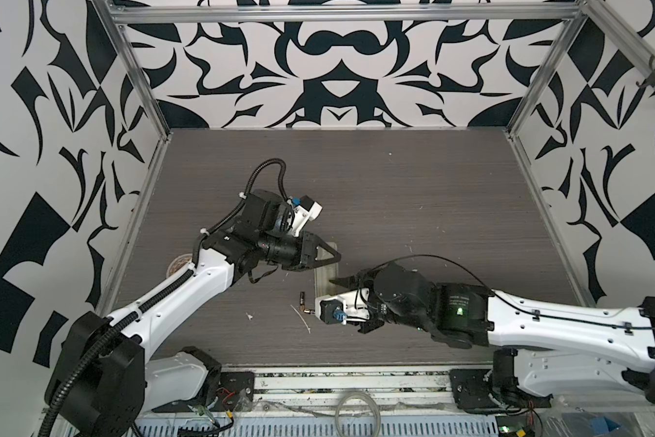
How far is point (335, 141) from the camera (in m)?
1.24
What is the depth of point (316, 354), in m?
0.80
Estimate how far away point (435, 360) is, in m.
0.79
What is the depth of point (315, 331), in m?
0.84
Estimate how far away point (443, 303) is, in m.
0.55
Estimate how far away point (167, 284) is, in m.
0.51
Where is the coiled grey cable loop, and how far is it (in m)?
(359, 394), 0.710 m
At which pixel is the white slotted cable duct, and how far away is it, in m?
(229, 428), 0.711 m
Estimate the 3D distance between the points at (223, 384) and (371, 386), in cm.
30.5
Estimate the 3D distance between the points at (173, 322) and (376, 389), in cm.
48.9
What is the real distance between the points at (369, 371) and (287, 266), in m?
0.30
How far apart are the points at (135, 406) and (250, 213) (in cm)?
30.5
